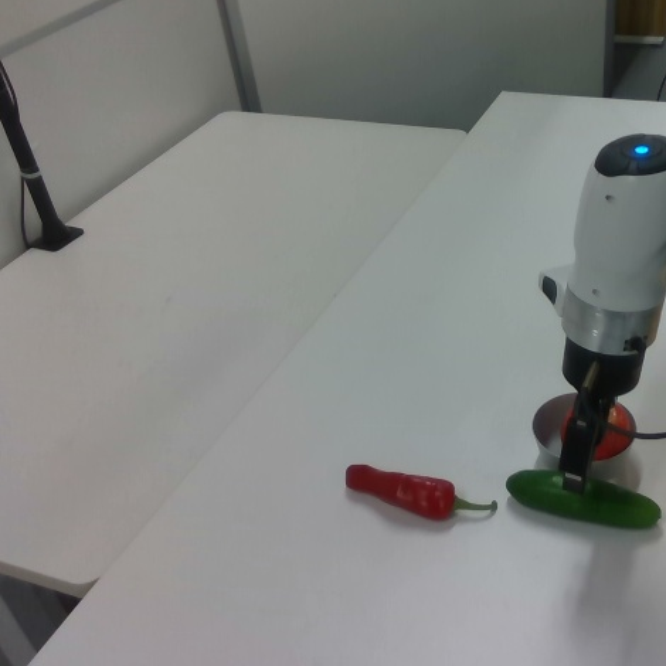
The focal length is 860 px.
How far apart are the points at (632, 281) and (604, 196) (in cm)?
7.9
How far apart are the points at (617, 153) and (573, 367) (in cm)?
20.6
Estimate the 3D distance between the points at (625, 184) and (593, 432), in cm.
23.4
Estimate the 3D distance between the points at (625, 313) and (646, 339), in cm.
4.3
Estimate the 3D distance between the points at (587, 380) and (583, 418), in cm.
3.6
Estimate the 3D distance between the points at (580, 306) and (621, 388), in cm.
9.7
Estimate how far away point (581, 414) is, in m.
0.80
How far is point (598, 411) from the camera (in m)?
0.80
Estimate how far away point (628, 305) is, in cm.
72.8
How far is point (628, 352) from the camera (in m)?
0.76
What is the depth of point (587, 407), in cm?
80.5
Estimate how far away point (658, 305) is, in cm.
74.3
